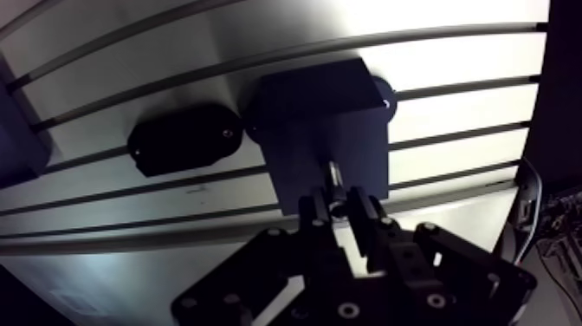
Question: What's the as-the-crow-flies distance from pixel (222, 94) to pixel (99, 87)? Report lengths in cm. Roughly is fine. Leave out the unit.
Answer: 11

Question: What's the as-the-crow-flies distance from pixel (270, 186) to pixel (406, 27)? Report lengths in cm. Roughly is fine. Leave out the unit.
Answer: 18

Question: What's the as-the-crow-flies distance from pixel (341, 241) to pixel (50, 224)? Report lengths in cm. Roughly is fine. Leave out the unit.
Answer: 37

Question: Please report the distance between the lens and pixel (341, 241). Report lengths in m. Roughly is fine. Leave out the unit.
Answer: 0.35

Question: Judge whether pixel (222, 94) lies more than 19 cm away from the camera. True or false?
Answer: True.

